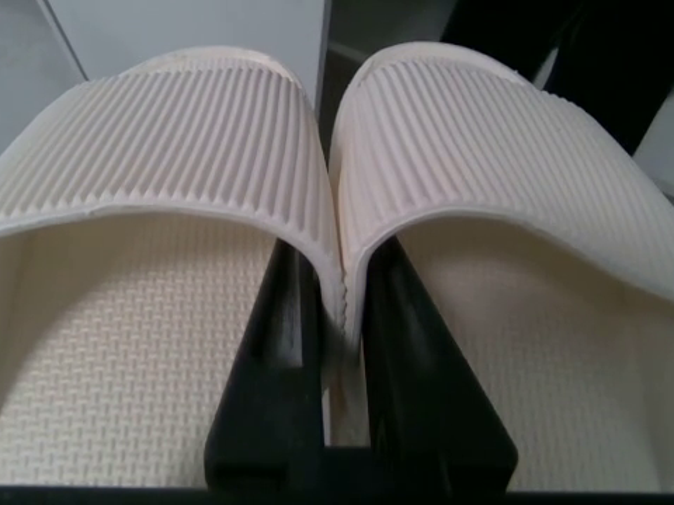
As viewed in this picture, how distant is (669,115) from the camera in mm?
383

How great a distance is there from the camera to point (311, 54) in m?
0.311

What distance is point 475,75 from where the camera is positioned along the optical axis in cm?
14.1

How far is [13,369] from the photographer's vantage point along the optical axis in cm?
11.8

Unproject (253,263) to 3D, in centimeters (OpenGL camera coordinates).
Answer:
(-2.4, -0.3, -12.8)

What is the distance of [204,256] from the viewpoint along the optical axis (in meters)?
0.136

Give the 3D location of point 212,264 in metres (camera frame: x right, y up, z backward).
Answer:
(-0.037, -0.003, -0.134)

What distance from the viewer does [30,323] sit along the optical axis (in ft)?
0.408

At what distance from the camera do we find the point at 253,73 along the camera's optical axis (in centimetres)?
14.3

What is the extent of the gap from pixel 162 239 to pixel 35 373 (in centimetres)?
5.0

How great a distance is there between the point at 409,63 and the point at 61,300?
0.131 meters

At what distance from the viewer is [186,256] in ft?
0.448

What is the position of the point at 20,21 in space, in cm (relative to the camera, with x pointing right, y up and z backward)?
(-63.8, 46.6, -86.9)

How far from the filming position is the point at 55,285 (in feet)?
0.407

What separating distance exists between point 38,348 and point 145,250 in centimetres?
4.0

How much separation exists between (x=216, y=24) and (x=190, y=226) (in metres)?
0.247

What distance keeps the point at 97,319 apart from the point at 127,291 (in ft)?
0.038
